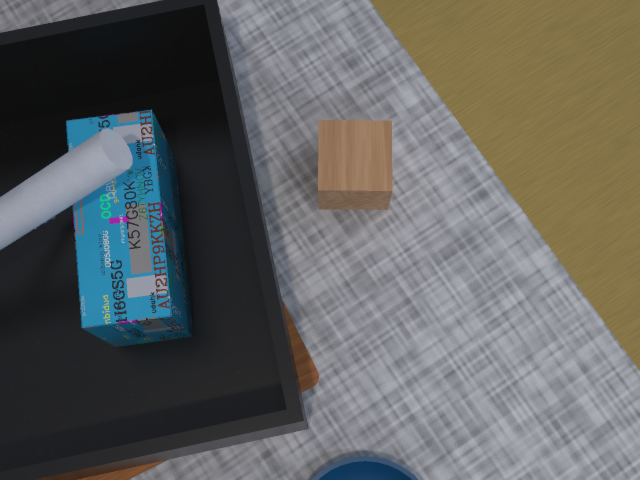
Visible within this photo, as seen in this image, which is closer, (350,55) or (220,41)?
(220,41)

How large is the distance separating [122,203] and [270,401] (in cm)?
16.7

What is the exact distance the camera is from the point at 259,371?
0.653 m

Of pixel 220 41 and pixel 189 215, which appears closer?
pixel 220 41

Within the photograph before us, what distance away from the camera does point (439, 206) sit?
681mm

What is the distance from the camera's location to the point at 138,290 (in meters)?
0.571

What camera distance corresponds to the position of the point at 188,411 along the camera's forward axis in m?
0.647

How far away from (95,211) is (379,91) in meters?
0.230

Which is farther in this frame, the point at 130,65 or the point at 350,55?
the point at 350,55

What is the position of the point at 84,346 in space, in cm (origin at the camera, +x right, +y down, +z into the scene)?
(-15.8, 7.1, 65.8)

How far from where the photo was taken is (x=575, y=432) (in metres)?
0.645

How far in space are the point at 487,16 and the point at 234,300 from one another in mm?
937

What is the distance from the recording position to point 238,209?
0.678m

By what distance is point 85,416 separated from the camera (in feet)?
2.124

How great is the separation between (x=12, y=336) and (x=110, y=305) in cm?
12.7

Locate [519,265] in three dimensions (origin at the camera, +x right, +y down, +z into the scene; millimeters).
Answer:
(136, 17, 671)

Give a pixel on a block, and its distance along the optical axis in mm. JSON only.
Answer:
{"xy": [355, 164], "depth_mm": 638}

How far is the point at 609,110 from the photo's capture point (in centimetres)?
143.0
